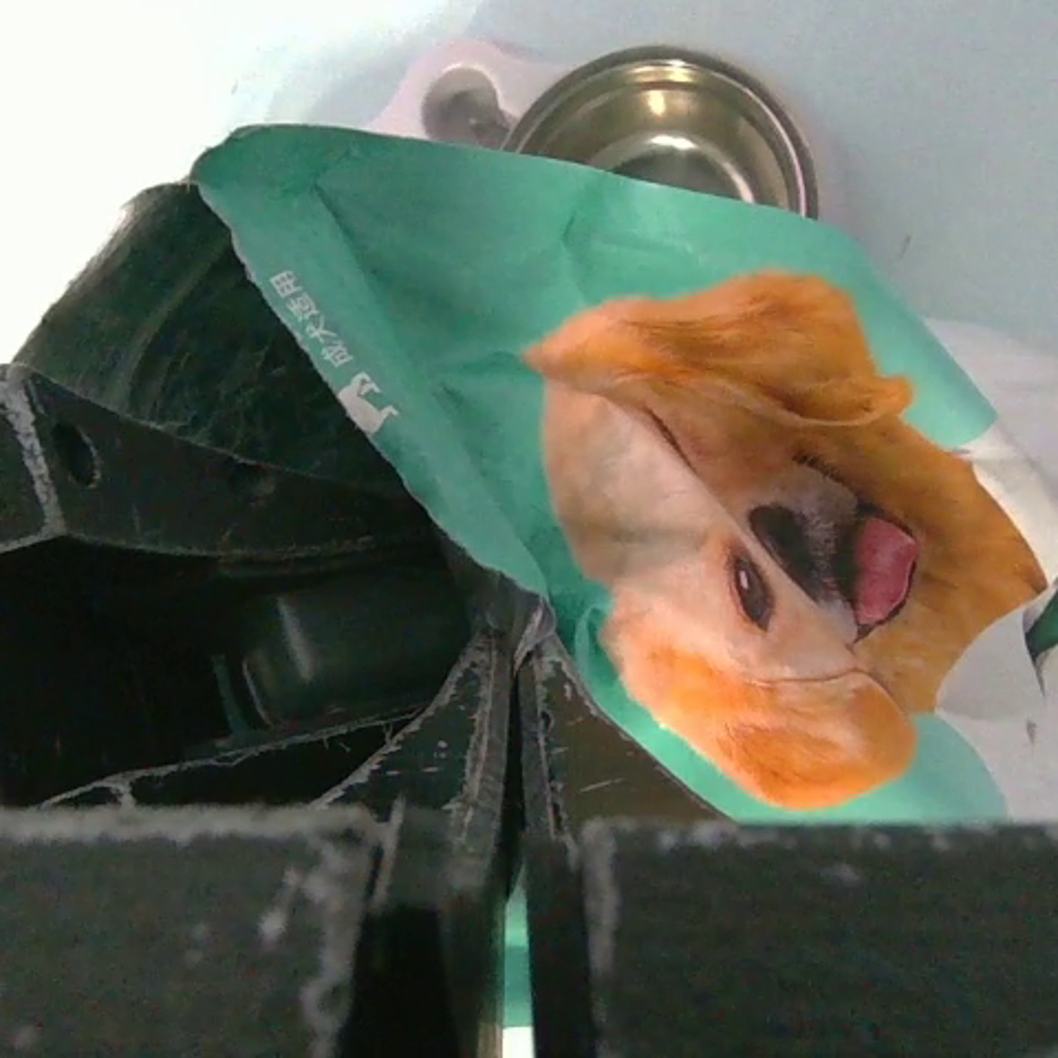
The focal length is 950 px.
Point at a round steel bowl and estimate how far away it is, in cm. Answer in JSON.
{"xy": [657, 115], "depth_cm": 38.6}
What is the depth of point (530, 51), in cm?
43.3
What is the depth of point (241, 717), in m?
0.142
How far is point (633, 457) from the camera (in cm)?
16.4
